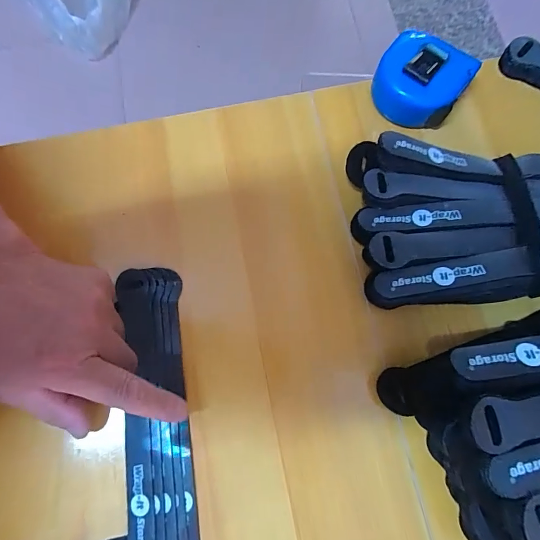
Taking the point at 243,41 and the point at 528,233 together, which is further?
the point at 243,41

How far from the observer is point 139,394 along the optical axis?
224mm

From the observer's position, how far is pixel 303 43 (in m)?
1.059

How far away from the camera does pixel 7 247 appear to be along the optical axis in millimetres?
229

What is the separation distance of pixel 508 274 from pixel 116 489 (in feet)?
1.018

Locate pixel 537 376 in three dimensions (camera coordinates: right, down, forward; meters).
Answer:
(0.140, 0.056, 0.209)

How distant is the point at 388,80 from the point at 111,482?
37.9cm

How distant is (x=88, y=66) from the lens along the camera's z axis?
3.151 feet

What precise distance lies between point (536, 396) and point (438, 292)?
0.246 feet

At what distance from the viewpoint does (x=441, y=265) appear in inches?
10.08

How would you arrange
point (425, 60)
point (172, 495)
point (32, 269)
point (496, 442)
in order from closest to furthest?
1. point (496, 442)
2. point (32, 269)
3. point (172, 495)
4. point (425, 60)

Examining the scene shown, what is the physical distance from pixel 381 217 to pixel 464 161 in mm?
75

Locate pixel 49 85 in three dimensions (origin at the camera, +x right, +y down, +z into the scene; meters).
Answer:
(-0.594, -0.495, 0.973)

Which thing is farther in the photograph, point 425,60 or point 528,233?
point 425,60

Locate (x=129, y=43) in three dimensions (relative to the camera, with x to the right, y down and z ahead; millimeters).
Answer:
(-370, -597, 958)

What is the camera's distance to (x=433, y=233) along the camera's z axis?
264 mm

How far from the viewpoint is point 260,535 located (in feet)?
0.836

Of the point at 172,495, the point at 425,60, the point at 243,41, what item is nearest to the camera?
the point at 172,495

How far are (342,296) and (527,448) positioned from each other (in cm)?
14.1

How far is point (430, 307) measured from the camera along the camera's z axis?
0.952ft

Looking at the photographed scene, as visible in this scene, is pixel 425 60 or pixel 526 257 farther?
pixel 425 60

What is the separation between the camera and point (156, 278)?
11.09 inches

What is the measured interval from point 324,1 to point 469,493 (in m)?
1.147
